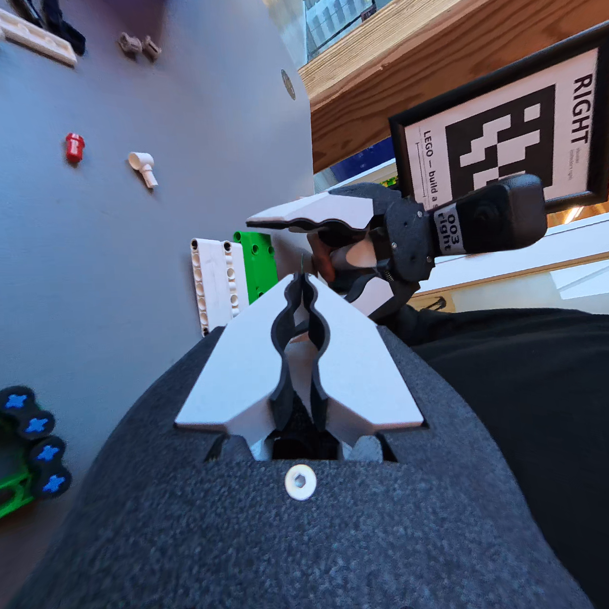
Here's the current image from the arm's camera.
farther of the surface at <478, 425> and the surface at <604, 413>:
surface at <604, 413>
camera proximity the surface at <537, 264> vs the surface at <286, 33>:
surface at <537, 264>
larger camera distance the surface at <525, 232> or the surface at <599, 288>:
surface at <599, 288>
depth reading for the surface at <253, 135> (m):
0.238
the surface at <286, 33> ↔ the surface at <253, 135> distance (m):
3.517
